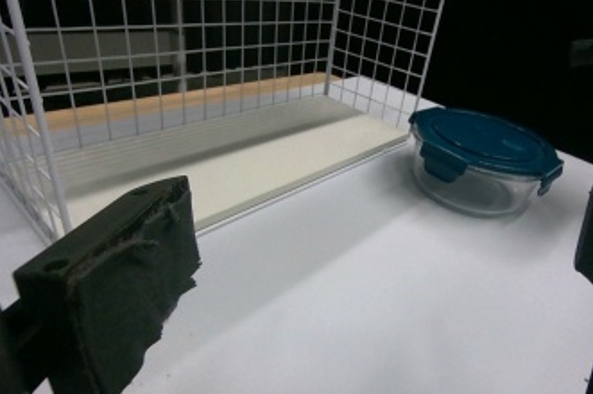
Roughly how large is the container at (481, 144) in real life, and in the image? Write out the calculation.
Physical span ≈ 13.2 cm
Edge pixels: (414, 149), (550, 182)
Apparent span = √((550 - 414)² + (182 - 149)²) = 140 px
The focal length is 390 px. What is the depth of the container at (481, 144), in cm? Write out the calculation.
Distance from the camera = focal length × physical span / apparent span = 390 × 13.2 / 140 = 36.8 cm
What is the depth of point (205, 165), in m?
0.364
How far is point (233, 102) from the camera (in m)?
0.521
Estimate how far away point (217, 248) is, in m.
0.293
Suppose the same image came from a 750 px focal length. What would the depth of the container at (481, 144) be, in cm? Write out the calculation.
Distance from the camera = focal length × physical span / apparent span = 750 × 13.2 / 140 = 70.7 cm
